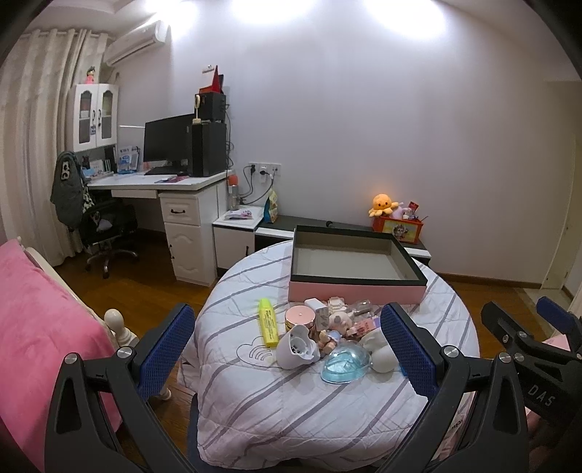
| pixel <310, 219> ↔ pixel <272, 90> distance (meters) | 1.01 |
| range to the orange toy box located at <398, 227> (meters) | 1.38 |
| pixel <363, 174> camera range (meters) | 1.49 |
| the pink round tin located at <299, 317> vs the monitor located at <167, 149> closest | pink round tin |
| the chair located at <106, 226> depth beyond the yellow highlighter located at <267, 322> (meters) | 1.01 |
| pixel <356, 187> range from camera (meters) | 1.54 |
